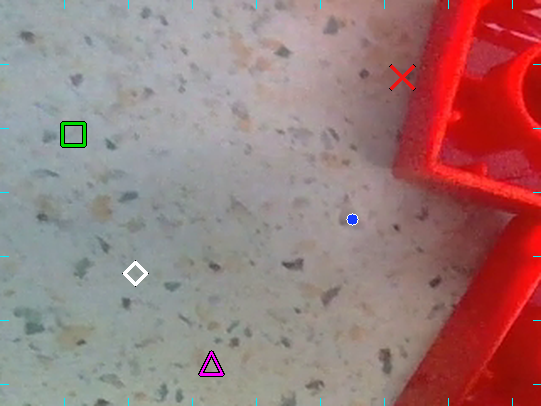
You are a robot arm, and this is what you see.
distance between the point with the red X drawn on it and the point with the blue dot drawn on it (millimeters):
24
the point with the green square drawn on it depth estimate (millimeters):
102
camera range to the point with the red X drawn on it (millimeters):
105
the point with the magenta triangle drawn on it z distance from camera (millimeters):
103
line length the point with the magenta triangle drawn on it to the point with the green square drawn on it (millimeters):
40
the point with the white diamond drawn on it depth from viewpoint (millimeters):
103
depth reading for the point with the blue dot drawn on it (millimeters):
104
